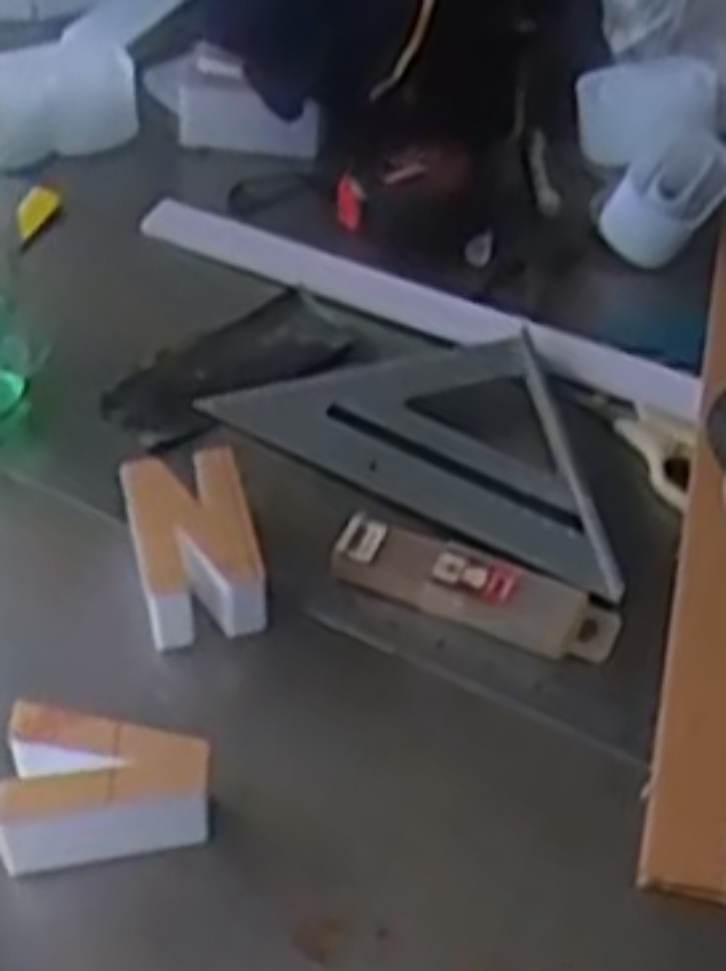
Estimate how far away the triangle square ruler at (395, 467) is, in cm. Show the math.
Edge pixels: (209, 399), (623, 598)
True size ~ 24.0 cm
Size in the image = sqrt((623 - 209)**2 + (598 - 399)**2) = 459 px
Focal length ~ 1700 px
Distance from the camera = focal length * true size / size in the image = 1700 * 24.0 / 459 = 88.9 cm
